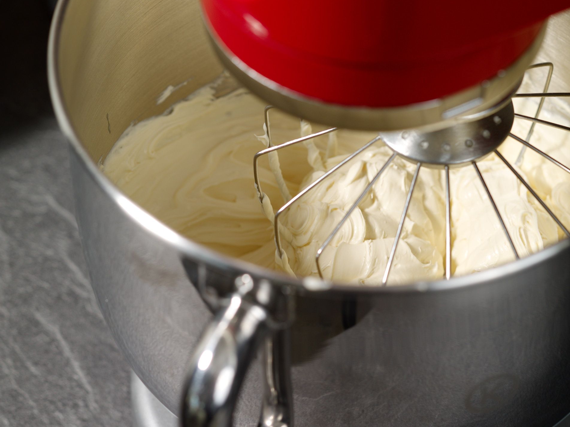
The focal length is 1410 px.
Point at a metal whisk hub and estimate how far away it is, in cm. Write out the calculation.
Position in the image: (454, 140)
Edge pixels: (392, 150), (512, 128)
Span in pixels = √((512 - 392)² + (150 - 128)²) = 122 px
True span ≈ 3.6 cm
Depth = focal length · true span / span in pixels = 1410 · 3.6 / 122 = 41.6 cm
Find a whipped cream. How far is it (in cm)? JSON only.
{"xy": [239, 223], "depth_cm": 52.8}
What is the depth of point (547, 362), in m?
0.412
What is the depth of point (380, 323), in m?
0.375
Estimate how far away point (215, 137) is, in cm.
54.9
